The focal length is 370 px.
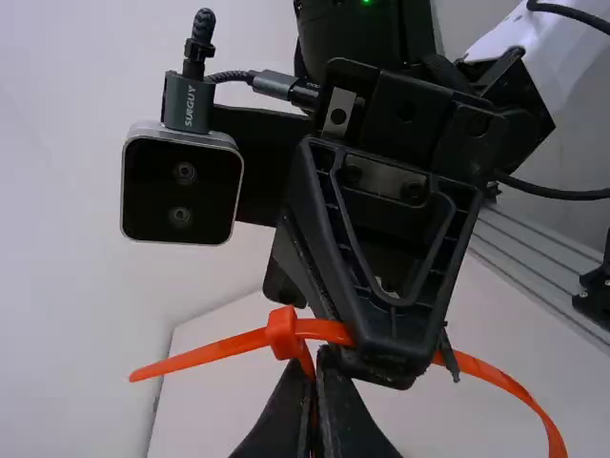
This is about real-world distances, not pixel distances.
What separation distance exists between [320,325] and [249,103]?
2.430 ft

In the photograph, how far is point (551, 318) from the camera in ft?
1.786

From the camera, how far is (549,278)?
575mm

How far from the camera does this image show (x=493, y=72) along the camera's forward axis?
0.724 ft

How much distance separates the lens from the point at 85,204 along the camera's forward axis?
0.754 meters

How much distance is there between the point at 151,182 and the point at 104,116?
695 millimetres

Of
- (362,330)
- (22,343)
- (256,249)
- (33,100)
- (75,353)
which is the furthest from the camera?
(256,249)

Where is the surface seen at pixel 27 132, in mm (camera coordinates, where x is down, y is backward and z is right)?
(-188, -691, -537)

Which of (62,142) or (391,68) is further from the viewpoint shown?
(62,142)

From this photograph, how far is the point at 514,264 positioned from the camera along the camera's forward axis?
0.638 m

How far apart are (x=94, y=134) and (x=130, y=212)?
2.298ft

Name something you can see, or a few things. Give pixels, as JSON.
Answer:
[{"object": "cable tie", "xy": [283, 334]}]

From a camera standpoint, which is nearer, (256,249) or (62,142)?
(62,142)

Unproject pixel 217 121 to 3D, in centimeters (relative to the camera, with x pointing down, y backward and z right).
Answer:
(-4.3, -14.3, -3.7)

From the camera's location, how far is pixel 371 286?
3.26 inches

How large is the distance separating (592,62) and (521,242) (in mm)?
490

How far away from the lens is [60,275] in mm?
628

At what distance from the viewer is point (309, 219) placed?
0.106 metres
